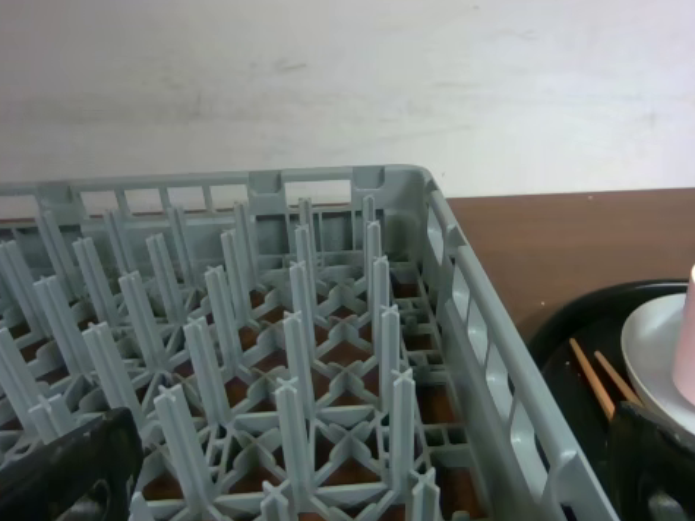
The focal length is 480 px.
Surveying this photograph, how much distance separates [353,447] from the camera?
0.277 meters

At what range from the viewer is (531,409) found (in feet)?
0.624

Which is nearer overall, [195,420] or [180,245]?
[195,420]

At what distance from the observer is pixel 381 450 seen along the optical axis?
0.274 m

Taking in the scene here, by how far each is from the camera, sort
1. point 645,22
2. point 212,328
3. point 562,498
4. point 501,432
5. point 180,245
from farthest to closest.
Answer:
point 645,22 > point 180,245 > point 212,328 > point 501,432 > point 562,498

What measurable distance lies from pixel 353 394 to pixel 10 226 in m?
0.340

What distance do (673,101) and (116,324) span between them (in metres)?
0.675

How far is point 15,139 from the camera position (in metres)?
0.586

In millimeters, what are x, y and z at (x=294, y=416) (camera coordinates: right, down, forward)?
(-24, 72, 222)

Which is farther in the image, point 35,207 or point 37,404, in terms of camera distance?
point 35,207

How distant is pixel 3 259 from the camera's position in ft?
1.192

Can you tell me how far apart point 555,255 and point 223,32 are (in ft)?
1.426

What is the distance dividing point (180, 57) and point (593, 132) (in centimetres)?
51.0

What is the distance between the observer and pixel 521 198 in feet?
2.060

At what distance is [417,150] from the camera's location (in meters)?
0.604

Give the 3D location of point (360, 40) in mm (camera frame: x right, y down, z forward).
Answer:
(16, -249, 537)

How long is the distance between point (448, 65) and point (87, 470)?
22.17 inches

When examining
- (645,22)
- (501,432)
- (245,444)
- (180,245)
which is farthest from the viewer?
(645,22)

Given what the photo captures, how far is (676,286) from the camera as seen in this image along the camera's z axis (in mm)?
389

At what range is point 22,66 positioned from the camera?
543 millimetres

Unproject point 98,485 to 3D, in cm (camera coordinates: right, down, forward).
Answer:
(-4.3, 3.9, 8.4)

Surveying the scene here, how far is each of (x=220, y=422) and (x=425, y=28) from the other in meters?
0.462
